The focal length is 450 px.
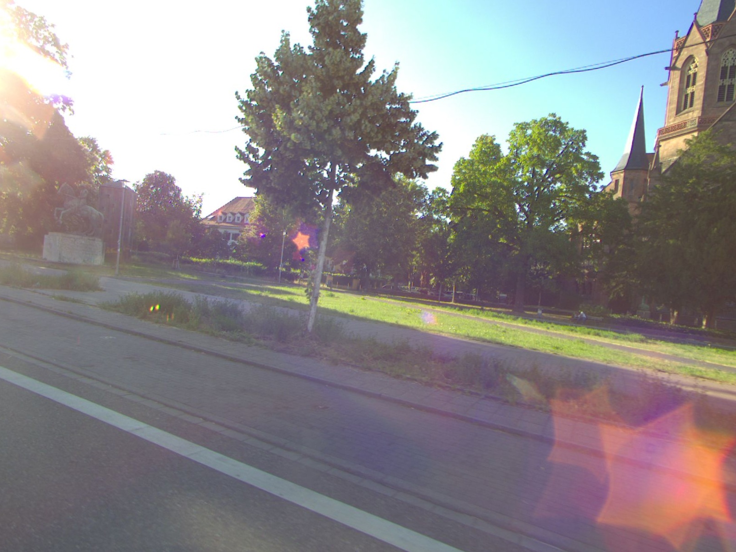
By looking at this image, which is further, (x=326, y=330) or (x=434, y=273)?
(x=434, y=273)

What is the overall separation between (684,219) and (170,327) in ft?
123

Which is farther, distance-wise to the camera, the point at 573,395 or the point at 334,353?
the point at 334,353

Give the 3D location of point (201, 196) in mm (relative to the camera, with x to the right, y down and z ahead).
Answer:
(-25201, -11622, 67600)

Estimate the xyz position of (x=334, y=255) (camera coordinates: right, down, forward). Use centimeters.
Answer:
(-335, -187, 4422)

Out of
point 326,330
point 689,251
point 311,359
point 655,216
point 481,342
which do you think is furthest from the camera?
point 655,216

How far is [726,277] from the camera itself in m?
31.5

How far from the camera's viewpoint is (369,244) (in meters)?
44.0

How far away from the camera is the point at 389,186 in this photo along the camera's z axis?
8807 millimetres

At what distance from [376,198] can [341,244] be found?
1320 inches

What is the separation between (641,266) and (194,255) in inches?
2159

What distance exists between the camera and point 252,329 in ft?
32.0

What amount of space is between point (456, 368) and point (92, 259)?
28.1 m

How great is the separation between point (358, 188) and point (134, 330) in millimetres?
5105

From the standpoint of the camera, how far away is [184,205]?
65575 millimetres

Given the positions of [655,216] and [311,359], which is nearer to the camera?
[311,359]

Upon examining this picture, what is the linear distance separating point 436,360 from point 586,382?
2.60 meters

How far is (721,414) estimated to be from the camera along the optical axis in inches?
256

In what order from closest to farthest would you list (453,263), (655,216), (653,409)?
(653,409) < (655,216) < (453,263)

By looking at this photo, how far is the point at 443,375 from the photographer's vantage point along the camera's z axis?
7413mm

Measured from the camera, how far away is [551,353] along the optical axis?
12.0m

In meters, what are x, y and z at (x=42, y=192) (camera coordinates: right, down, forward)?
(-24.39, -6.04, 32.81)

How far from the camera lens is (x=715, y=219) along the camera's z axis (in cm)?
3402
